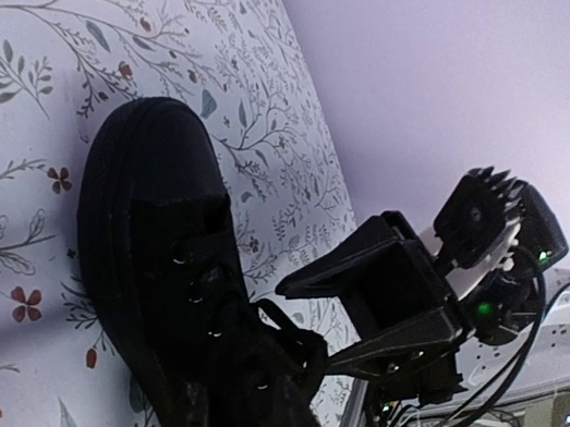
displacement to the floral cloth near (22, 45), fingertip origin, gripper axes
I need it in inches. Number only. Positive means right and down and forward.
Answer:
-3.9, -3.7, +3.6
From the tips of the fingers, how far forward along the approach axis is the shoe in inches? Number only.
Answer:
1.3
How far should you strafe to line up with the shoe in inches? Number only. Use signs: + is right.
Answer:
-0.2
